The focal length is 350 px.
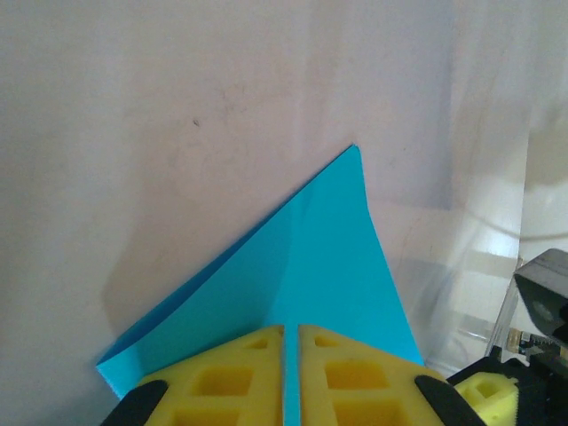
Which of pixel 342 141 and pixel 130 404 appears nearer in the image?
pixel 130 404

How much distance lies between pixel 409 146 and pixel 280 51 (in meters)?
0.09

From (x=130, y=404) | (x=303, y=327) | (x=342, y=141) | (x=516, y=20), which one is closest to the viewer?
(x=130, y=404)

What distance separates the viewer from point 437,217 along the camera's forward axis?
20.3cm

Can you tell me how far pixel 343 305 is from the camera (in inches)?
4.94

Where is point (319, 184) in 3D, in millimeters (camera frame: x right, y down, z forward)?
(11, -9, 107)

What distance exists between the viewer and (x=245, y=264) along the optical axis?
0.289 feet

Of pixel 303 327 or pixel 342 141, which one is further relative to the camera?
pixel 342 141

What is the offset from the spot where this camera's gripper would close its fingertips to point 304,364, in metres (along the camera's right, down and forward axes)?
(0.002, -0.005, -0.024)

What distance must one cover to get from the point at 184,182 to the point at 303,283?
0.05 m

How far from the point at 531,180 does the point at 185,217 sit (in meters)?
0.64

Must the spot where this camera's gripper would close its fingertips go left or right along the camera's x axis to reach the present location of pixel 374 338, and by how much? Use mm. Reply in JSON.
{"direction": "right", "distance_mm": 36}

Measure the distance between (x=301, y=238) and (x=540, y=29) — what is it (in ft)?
1.61

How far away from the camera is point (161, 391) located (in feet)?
0.20

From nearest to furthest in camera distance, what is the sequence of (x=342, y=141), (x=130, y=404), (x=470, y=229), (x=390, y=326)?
(x=130, y=404) → (x=342, y=141) → (x=390, y=326) → (x=470, y=229)

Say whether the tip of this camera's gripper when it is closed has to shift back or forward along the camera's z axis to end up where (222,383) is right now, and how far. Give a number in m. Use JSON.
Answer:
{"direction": "back", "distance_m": 0.021}

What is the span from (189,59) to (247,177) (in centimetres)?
2.9

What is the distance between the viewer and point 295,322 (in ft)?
0.35

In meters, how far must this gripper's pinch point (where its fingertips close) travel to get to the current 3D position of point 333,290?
0.03

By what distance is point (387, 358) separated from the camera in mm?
72

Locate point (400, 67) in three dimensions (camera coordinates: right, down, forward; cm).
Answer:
(4.7, -5.9, 14.1)

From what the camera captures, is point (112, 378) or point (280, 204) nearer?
point (112, 378)

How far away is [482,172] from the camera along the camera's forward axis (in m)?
0.28

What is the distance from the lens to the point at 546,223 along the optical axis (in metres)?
0.57

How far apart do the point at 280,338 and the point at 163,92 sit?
0.06m

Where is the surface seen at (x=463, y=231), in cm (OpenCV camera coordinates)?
(13.2, 1.4, 25.5)

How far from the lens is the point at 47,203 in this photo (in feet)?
0.18
